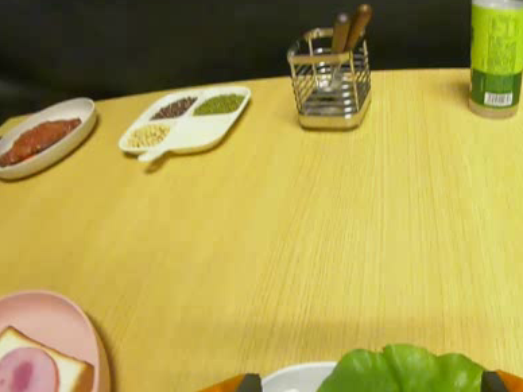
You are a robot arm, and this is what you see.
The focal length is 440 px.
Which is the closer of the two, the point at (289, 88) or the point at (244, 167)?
point at (244, 167)

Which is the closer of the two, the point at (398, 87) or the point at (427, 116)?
point at (427, 116)

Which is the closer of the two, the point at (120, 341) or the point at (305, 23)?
point at (120, 341)

